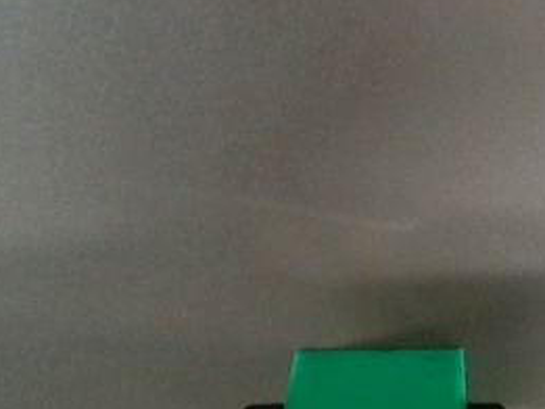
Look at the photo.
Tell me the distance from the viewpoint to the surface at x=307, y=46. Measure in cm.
Its depth is about 14 cm.
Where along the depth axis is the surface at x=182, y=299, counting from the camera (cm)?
About 17 cm.
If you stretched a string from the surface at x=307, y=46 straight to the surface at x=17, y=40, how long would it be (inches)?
It's about 2 in.
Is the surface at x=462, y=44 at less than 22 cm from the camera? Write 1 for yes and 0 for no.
1
